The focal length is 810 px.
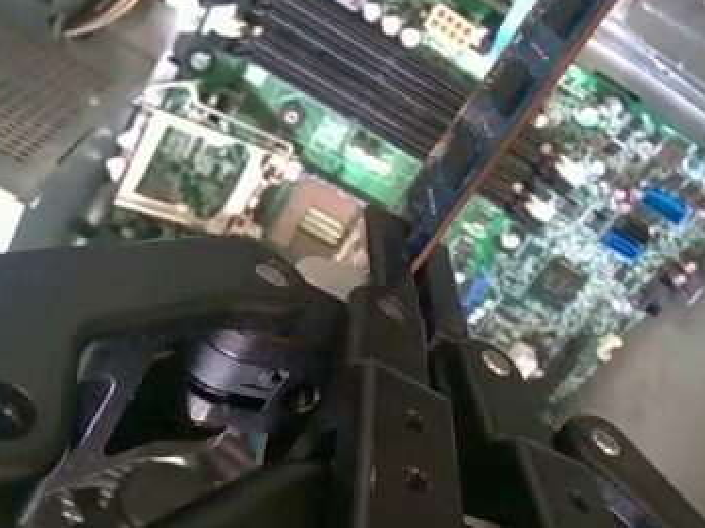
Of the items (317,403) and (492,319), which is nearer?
(317,403)

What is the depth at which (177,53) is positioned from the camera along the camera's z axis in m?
0.342

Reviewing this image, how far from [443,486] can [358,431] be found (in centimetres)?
1.1

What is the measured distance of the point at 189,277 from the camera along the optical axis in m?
0.104

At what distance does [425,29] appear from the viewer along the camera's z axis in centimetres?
32.5

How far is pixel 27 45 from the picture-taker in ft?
0.960

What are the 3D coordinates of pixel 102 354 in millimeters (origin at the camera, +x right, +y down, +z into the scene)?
(-27, 10, 87)

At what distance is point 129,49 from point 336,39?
0.088m

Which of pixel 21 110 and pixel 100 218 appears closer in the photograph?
pixel 21 110

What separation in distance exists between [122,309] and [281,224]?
27.7cm

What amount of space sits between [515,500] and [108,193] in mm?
312

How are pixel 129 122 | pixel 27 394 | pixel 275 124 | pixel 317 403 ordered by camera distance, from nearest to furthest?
pixel 27 394 < pixel 317 403 < pixel 129 122 < pixel 275 124

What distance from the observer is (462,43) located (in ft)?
1.048

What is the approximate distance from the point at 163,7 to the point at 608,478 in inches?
11.32

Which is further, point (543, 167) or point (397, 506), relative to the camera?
point (543, 167)

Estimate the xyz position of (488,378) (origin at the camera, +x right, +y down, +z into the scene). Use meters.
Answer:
(0.020, 0.017, 0.117)

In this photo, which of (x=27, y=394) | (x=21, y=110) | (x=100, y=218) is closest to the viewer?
(x=27, y=394)

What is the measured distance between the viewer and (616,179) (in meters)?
0.356

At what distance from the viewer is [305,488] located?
0.274 ft

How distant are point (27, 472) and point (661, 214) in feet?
1.105

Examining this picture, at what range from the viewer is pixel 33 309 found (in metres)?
0.083

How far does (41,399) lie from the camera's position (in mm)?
73

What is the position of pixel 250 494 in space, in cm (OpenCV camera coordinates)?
(-1.0, 2.3, 7.9)
